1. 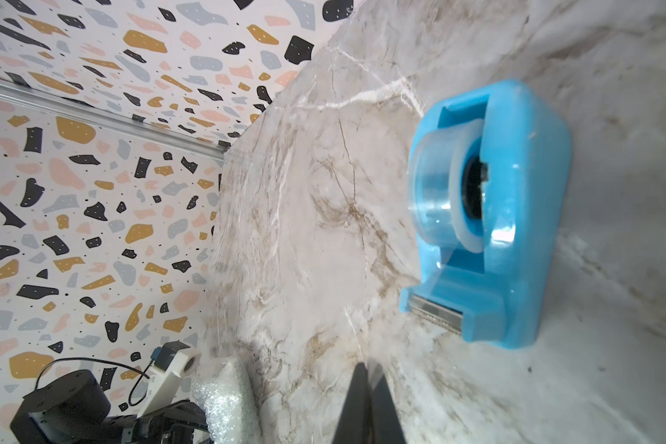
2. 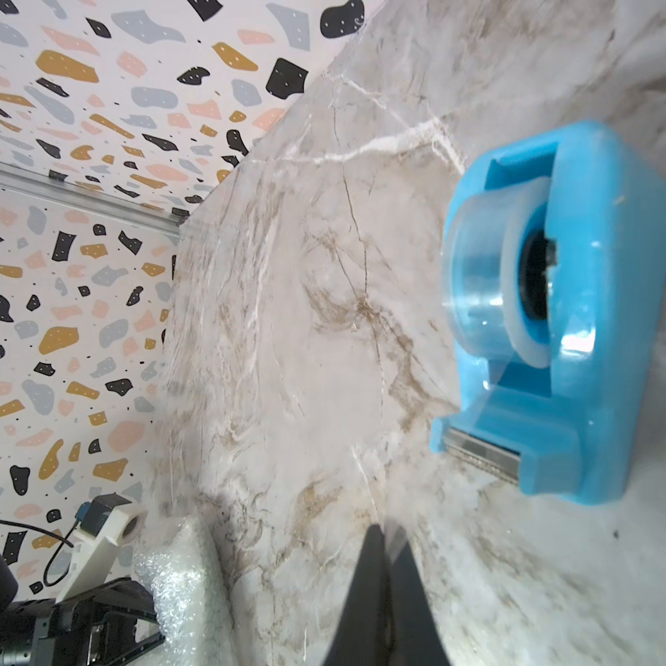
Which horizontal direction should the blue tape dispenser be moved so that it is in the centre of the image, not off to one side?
left
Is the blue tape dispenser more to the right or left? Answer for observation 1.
right
